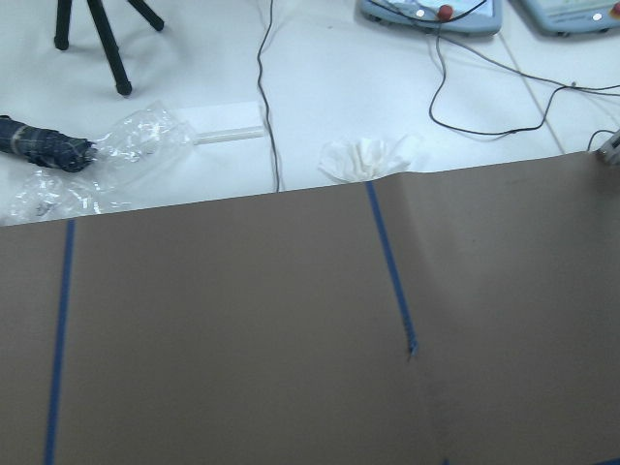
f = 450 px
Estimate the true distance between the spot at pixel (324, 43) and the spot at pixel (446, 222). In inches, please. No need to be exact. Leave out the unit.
20
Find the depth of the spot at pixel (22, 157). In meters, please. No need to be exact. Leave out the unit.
0.72
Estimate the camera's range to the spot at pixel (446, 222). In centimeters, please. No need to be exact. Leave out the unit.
62
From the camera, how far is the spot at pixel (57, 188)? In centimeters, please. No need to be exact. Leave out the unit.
71
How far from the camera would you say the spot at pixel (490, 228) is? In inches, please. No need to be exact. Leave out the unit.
24
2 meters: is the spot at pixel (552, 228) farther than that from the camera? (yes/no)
no
